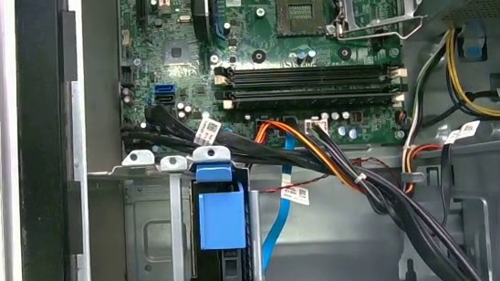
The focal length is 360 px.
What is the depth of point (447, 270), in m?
0.20
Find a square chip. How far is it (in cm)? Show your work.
Location: (298, 7)
Endpoints: (277, 13), (324, 11)
Span in the image = sqrt((324 - 277)^2 + (13 - 11)^2) = 47 px
True span: about 4.1 cm
Depth = focal length * true span / span in the image = 360 * 4.1 / 47 = 31.4 cm
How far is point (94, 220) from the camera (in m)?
0.24
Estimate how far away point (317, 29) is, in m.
0.31
